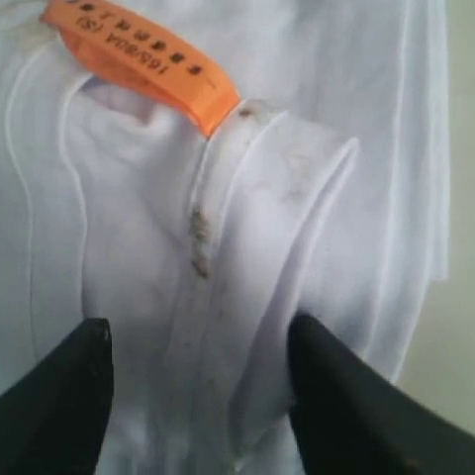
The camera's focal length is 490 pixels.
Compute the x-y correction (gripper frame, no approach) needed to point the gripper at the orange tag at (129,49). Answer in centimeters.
Move the gripper 1.8 centimeters to the left and 7.0 centimeters up.

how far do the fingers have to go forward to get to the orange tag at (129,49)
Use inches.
1.2 inches more.

